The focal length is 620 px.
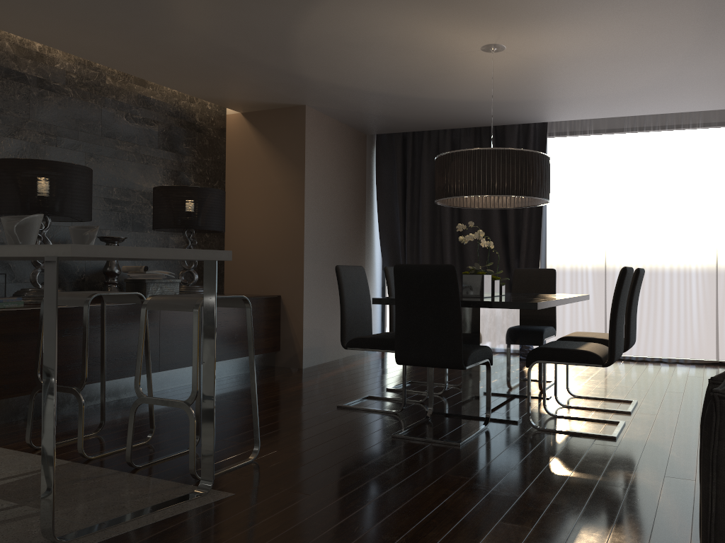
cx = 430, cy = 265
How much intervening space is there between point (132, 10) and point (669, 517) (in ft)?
13.0

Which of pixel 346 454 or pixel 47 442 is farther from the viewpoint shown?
pixel 346 454

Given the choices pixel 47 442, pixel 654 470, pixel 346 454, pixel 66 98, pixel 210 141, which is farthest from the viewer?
pixel 210 141

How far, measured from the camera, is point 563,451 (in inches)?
127

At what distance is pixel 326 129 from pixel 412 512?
464 cm

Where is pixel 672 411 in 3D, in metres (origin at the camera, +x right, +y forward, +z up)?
(1.62, 4.18, -0.98)

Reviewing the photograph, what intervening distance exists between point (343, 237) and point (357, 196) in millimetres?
592

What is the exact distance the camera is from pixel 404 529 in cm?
222

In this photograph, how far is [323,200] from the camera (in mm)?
6226

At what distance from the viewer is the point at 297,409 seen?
4130mm

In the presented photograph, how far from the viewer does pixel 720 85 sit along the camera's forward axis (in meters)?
5.17

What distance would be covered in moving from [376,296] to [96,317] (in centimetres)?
362

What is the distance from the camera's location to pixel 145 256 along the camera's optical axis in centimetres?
224

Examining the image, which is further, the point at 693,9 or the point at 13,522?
the point at 693,9

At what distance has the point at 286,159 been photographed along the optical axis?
5987 millimetres

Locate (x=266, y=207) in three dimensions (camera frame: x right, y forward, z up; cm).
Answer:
(-160, 608, 56)

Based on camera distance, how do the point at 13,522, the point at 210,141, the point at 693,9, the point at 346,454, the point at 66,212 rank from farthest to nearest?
the point at 210,141
the point at 66,212
the point at 693,9
the point at 346,454
the point at 13,522

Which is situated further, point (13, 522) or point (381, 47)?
point (381, 47)

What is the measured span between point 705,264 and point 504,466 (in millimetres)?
4348

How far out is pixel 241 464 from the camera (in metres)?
2.92

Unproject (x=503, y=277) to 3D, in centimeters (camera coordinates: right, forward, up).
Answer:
(80, 691, -14)

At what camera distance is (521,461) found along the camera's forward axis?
10.00 ft

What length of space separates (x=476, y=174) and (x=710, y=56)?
79.5 inches
